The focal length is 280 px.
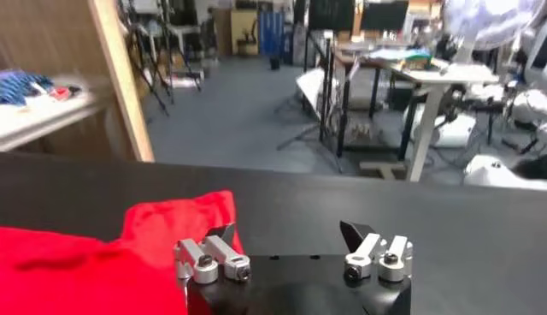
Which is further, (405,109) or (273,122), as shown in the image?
(405,109)

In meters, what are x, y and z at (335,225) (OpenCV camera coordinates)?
(0.078, 0.081, 0.364)

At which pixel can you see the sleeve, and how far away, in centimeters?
(184,222), 35.3 centimeters

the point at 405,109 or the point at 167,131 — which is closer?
the point at 167,131

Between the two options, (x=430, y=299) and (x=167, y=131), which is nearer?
(x=430, y=299)

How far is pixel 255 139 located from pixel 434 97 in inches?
61.36

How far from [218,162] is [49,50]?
1.24 metres

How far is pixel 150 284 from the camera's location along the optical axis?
0.912 ft

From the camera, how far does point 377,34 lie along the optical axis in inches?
136.30

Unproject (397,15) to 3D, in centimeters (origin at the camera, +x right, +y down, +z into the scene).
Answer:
(140.9, -169.4, 323.0)

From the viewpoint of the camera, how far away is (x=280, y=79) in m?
4.77

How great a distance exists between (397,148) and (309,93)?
3.730 feet

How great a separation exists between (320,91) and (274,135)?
87.5cm

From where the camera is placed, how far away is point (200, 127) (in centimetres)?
286.3

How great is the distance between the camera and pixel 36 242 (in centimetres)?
30.9

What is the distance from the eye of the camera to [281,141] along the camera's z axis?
254.2 centimetres

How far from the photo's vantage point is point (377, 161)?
215.6cm

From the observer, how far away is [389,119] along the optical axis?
3037mm
